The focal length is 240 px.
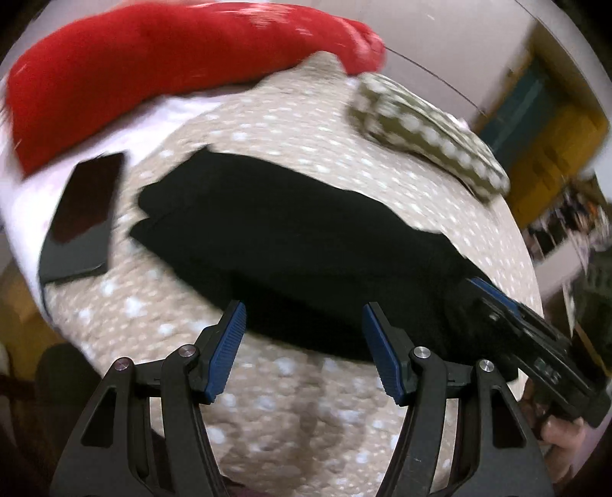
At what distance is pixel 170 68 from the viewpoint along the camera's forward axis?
0.718 feet

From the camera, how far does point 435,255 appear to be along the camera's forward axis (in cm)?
21.3

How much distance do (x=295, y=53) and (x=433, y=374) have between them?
1.834 ft

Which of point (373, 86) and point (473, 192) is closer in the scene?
point (373, 86)

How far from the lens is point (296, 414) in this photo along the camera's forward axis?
127mm

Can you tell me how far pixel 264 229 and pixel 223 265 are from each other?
43mm

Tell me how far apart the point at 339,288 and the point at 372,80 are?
1.425 ft

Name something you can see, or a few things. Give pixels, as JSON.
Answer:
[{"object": "red bolster", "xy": [153, 61]}]

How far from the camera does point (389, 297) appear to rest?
0.597 ft

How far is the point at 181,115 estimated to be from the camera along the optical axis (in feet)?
0.862

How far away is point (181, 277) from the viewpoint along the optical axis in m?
0.149

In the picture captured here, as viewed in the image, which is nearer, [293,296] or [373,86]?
[293,296]

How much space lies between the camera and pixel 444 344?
17.1 centimetres

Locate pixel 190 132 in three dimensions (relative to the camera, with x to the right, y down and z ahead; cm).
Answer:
(-13.8, -14.6, 24.1)

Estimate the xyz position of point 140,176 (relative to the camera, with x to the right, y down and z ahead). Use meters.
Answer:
(-0.163, -0.074, 0.187)

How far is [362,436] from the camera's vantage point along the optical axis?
12.7 cm

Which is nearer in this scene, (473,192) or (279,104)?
(279,104)

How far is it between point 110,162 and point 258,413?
27.0 cm
